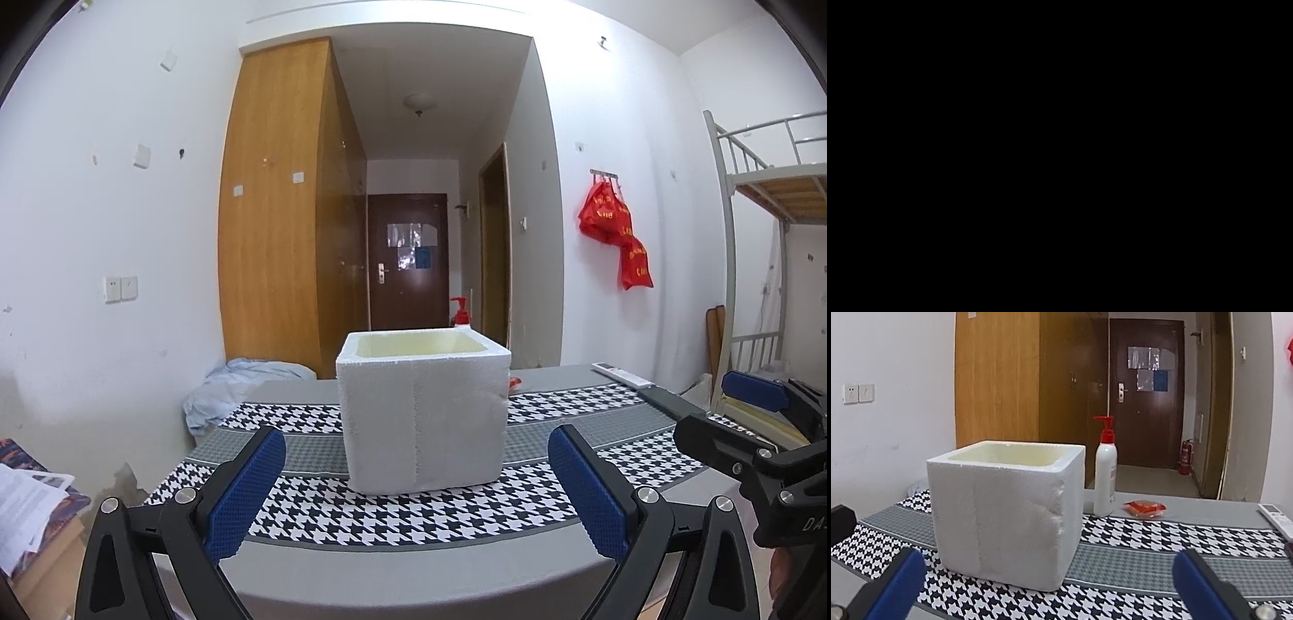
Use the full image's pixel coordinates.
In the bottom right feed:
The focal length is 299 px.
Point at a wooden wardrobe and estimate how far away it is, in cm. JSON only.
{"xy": [1010, 328], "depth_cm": 161.1}
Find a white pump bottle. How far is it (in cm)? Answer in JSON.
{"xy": [1105, 477], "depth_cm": 56.8}
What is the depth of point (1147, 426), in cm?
387.1
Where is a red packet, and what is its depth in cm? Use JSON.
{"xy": [1145, 507], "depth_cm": 57.5}
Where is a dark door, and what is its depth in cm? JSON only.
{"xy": [1148, 386], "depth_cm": 374.8}
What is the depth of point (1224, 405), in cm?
244.9
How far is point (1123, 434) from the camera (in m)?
4.002
